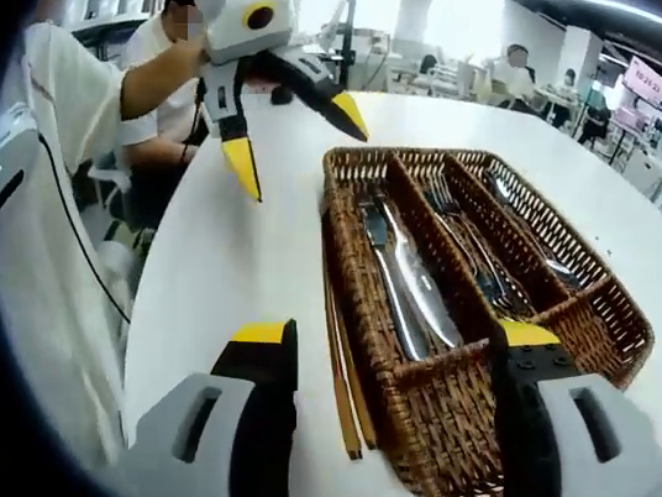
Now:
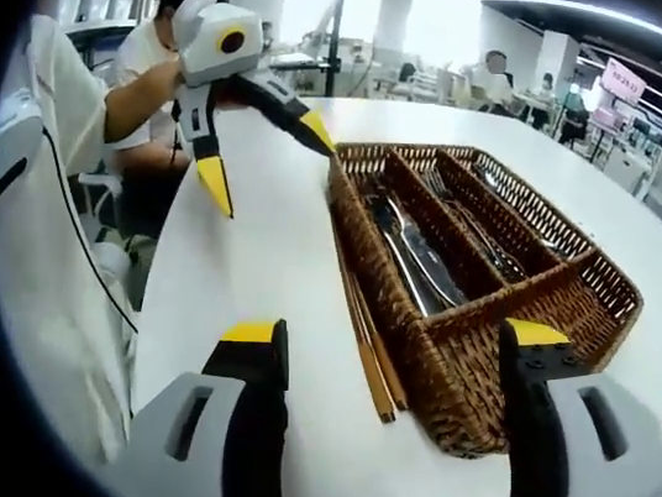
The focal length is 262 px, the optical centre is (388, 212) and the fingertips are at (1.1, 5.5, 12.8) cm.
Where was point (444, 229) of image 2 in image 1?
[441, 251]
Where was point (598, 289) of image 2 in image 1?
[608, 320]
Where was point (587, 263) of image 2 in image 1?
[599, 294]
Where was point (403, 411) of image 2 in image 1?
[372, 449]
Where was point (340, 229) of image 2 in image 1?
[329, 245]
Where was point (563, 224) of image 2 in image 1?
[578, 245]
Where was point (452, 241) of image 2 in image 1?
[449, 266]
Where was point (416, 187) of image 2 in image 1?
[416, 199]
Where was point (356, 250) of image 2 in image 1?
[341, 271]
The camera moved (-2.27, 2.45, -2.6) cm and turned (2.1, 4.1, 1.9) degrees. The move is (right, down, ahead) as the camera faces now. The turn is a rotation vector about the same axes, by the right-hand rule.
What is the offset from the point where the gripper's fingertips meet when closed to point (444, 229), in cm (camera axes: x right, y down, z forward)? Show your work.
Same point in image 1: (441, 251)
Lens distortion: small
Without the rotation = (441, 251) rotated by (-2.1, -4.1, -1.9) degrees = (423, 259)
Shift in y = 259 - 229 = 30 px
Pixels from centre = 259 - 212 = 47 px
Depth = (focal length * move down - pixels from centre * move ahead) / shift = (262 * 2.45 - 47 * (-2.6)) / 30 = (641.9 - (-122.2)) / 30 = 764.1 / 30 = 25.5 cm
Right of the camera = (x - centre x) * depth / focal length = (444 - 388) * 25.5 / 262 = 5.5 cm
Down from the camera = (y - centre y) * depth / focal length = (229 - 212) * 25.5 / 262 = 1.7 cm
Offset = (right, down, depth) - fingertips = (5.5, 1.7, 25.5) - (1.1, 5.5, 12.8) = (4.4, -3.8, 12.7) cm
Would closing now pinch that exact spot? no
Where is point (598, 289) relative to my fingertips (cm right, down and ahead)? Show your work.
Same point in image 1: (608, 320)
Lens distortion: too large to triangulate
Depth by eye ≈ 22.6 cm
Right of the camera ≈ 24.9 cm
Down from the camera ≈ 9.2 cm
Offset = (right, down, depth) - fingertips = (24.9, 9.2, 22.6) - (1.1, 5.5, 12.8) = (23.8, 3.7, 9.8) cm
Would closing now pinch that exact spot? no
